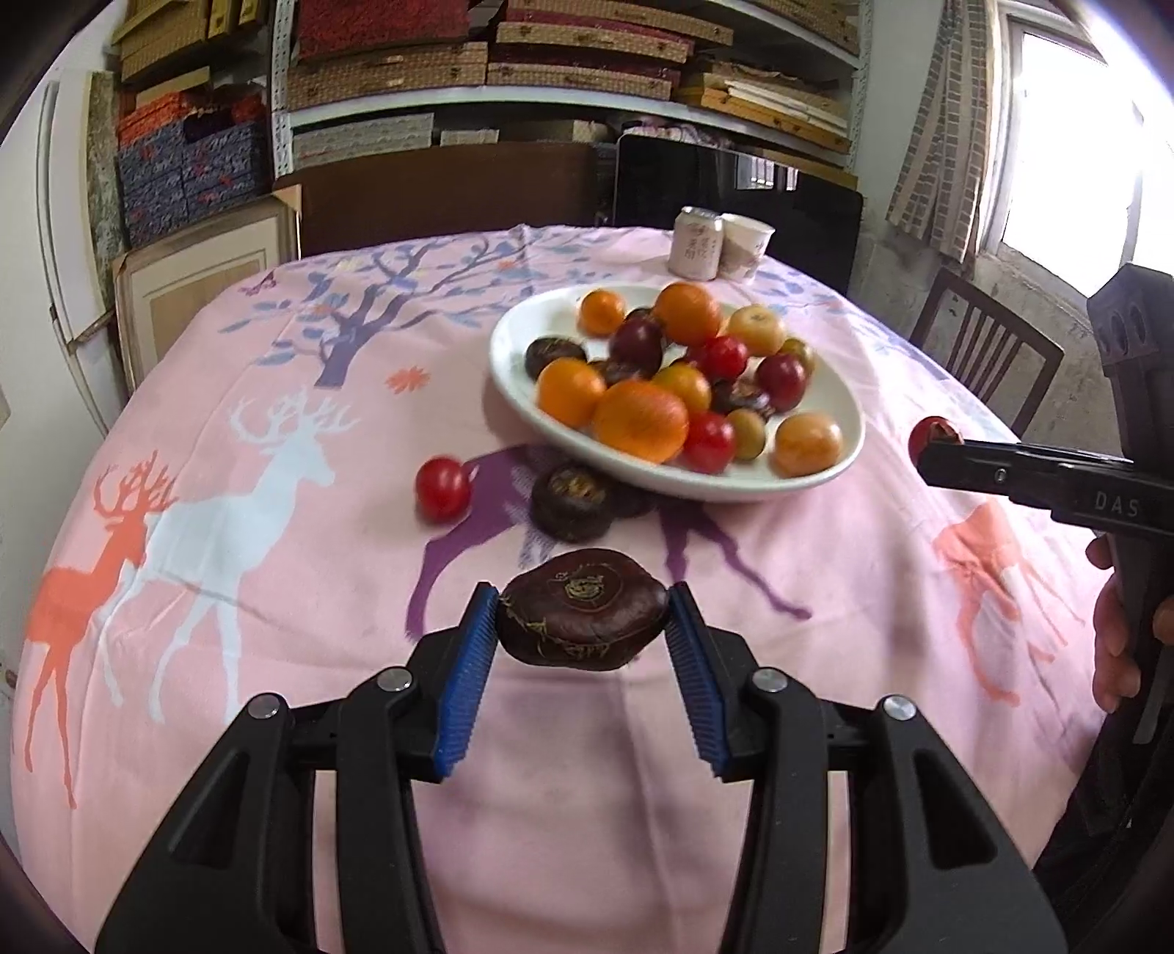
Input: To grab the loose red tomato seen at (442,487) from the side while staying clear of the drink can seen at (695,243), approach from its right or left side, camera's view?
A. left
B. right
Output: A
Input: Consider two claims. First: the loose red tomato seen at (442,487) is farther from the lens than the drink can seen at (695,243). Second: the drink can seen at (695,243) is farther from the lens than the loose red tomato seen at (442,487). Which one is wrong, the second claim or the first claim?
A. the second claim
B. the first claim
Output: B
Input: Treating the picture as a map oriented with north at the top, which is further south: the paper cup seen at (745,243) or the loose red tomato seen at (442,487)?
A. the loose red tomato
B. the paper cup
Output: A
Input: Tapping the paper cup seen at (745,243) on its left side as the camera sees it: will that move the paper cup seen at (745,243) away from the loose red tomato seen at (442,487)?
A. no
B. yes
Output: B
Input: Scanning the photo from top to bottom, do you reach the drink can seen at (695,243) before the loose red tomato seen at (442,487)?
A. no
B. yes
Output: B
